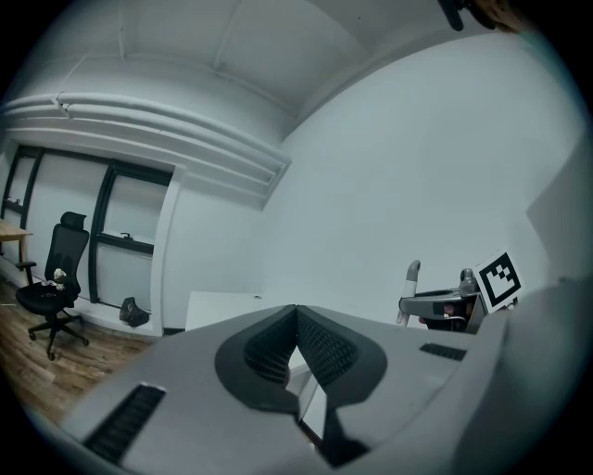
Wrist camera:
Operator: i need the depth for pixel <225, 138>
(in centimeters) Number only.
Robot: 107
Operator: Find the real distance, not the image one, between pixel <225, 138> and pixel <187, 302>. (in centimeters) Number only.
Robot: 171
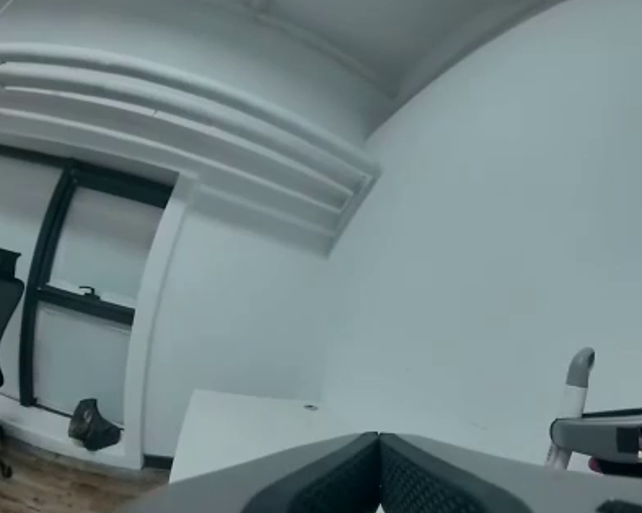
Operator: i need the depth for pixel <279, 370>
(in centimeters) Number only.
Robot: 153
Operator: Find the real distance, not the image one, between pixel <574, 434> and pixel <214, 179>. (in centimeters) Number only.
Robot: 184
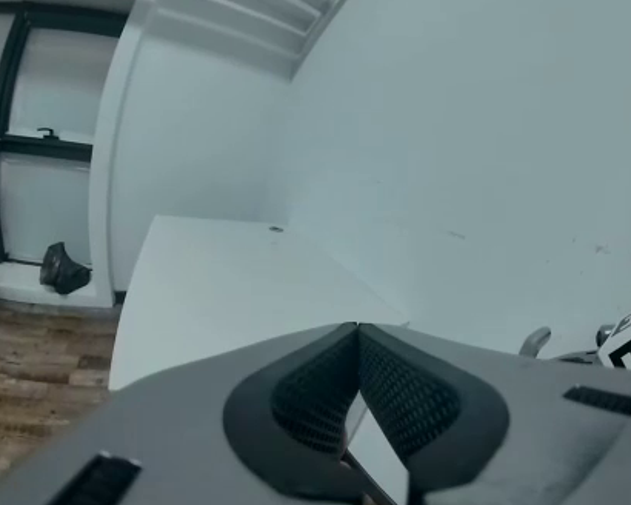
Operator: i need the depth for pixel <270, 240>
(in centimeters) Number only.
Robot: 93
Operator: Find the real distance, not the image one, between pixel <270, 240> and pixel <325, 279>. (in centimeters) Number only.
Robot: 32
